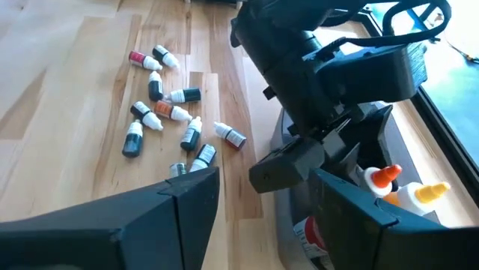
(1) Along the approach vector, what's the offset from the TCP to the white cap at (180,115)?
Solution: Approx. 206 mm.
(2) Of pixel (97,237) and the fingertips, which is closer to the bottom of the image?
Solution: Pixel (97,237).
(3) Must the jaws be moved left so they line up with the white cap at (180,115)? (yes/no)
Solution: yes
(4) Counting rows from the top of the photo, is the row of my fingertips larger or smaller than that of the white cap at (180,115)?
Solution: Larger.
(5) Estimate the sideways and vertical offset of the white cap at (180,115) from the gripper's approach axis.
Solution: 93 mm to the left; 31 mm down.
